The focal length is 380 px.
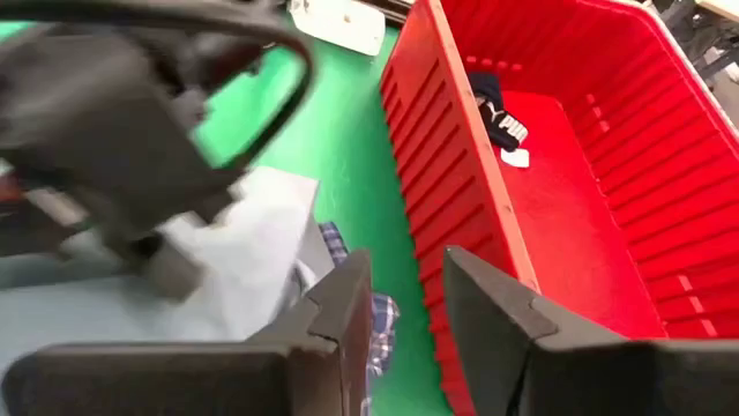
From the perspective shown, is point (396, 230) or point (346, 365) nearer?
point (346, 365)

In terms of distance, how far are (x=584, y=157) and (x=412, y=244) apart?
1.362 feet

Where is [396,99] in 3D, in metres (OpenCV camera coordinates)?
(0.043, -0.161, 0.558)

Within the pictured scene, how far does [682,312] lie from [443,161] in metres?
0.438

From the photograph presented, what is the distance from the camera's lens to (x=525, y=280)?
0.941 feet

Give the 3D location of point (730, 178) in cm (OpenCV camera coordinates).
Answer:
(47.8, -3.8, 48.8)

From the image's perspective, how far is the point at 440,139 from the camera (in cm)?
44.1

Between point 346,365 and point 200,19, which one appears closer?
point 346,365

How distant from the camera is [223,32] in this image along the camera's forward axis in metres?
0.160

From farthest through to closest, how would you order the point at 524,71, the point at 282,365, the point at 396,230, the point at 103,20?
the point at 524,71, the point at 396,230, the point at 103,20, the point at 282,365

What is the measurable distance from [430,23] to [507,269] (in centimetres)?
30.5

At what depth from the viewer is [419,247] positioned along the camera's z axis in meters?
0.491

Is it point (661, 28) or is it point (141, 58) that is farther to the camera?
point (661, 28)

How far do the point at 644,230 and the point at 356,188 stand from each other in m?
0.469

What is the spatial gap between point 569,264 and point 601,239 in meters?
0.092

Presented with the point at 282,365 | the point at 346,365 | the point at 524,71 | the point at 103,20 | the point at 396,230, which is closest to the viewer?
the point at 282,365

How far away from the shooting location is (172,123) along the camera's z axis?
148 mm

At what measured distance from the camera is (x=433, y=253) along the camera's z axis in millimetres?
454

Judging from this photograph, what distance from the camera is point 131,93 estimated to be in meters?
0.137

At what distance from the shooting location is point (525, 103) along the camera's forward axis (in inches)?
28.11

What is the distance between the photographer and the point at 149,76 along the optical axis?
140mm

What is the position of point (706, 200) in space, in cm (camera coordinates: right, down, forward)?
(47.0, -1.0, 51.3)

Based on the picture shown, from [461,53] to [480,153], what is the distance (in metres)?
0.360
